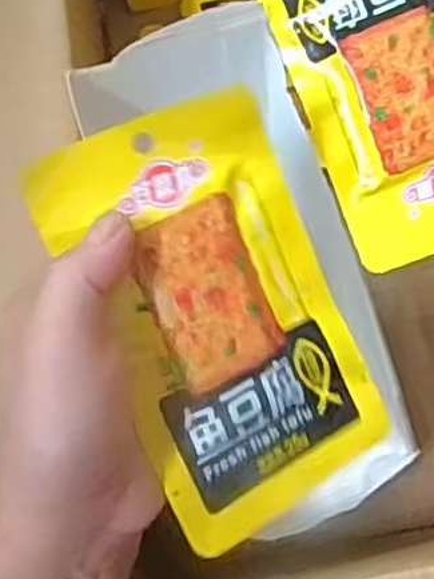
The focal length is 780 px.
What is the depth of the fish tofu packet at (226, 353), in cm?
28.5
